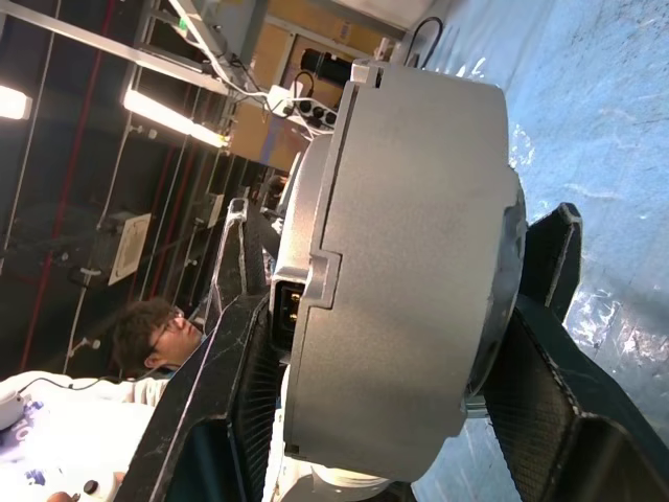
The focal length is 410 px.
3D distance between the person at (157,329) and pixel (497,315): 113.1 centimeters
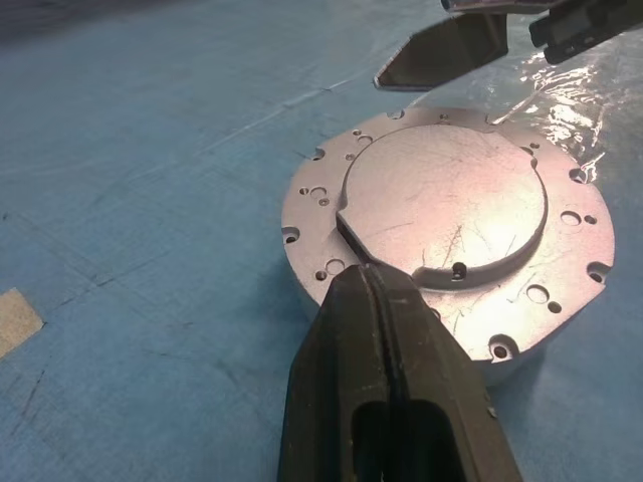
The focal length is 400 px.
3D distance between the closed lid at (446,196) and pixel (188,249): 10.0 centimeters
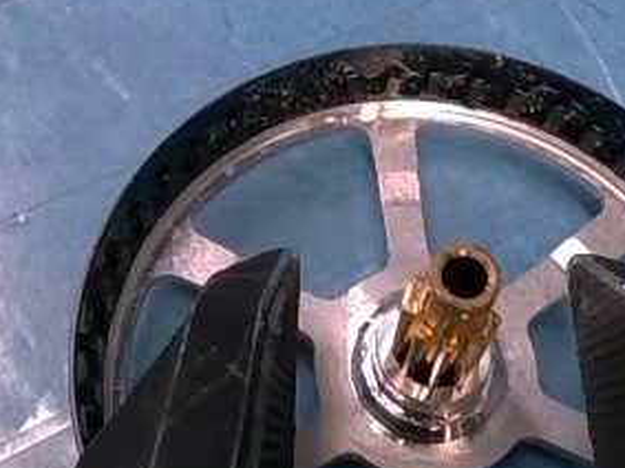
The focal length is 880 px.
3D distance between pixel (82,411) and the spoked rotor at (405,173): 5.4 centimeters
